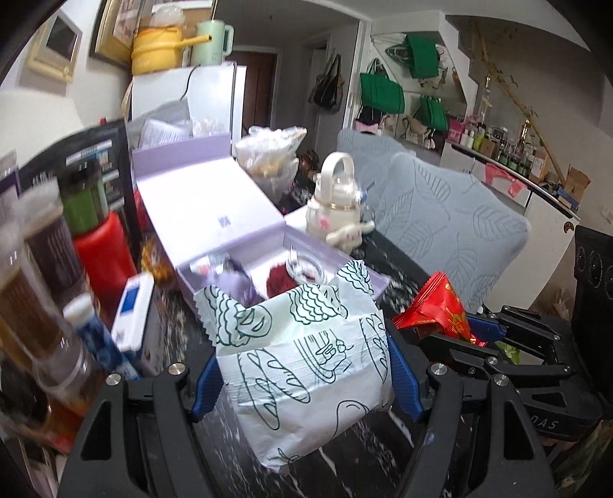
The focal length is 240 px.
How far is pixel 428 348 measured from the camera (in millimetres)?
120

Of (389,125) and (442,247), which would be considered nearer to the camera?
(442,247)

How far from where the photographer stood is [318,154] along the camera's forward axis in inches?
96.00

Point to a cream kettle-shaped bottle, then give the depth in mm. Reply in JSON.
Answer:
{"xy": [337, 199], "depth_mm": 364}

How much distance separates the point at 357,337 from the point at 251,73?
4100 millimetres

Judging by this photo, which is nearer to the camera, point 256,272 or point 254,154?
point 256,272

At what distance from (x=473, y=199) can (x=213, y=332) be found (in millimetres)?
647

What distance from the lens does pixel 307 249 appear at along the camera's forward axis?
1.391 ft

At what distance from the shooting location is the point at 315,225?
39.2cm

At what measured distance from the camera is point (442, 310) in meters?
0.127

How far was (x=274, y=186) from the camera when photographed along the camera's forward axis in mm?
560

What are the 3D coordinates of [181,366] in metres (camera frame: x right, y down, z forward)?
(-0.047, 0.040, 0.073)

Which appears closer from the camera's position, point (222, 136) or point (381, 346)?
point (381, 346)

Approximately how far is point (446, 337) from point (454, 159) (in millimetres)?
1804

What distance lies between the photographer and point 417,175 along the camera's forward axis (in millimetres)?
578

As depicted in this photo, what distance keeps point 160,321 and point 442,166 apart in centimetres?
193.0

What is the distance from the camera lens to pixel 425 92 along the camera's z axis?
5.989 feet

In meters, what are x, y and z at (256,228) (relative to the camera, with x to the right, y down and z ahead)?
(-0.083, -0.054, 0.398)

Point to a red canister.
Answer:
[102,249]
